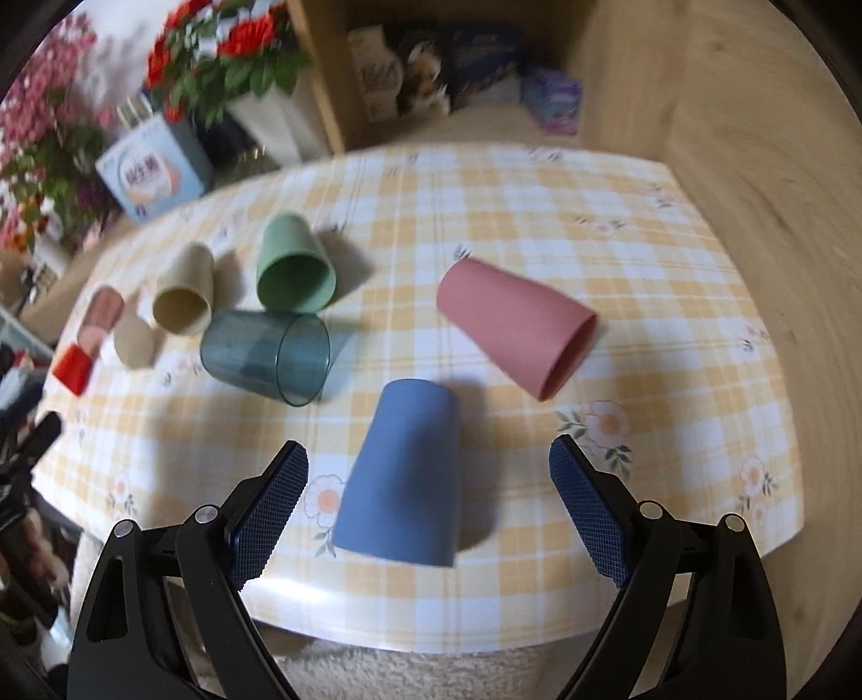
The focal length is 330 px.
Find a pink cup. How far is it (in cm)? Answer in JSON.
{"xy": [537, 334], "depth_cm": 18.6}
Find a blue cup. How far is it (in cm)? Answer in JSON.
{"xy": [399, 511], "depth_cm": 14.6}
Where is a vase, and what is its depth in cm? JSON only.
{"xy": [283, 122], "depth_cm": 38.1}
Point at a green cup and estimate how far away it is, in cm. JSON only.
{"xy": [294, 268], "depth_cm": 31.5}
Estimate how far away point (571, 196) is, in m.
0.345
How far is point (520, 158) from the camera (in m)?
0.396
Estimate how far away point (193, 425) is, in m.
0.252
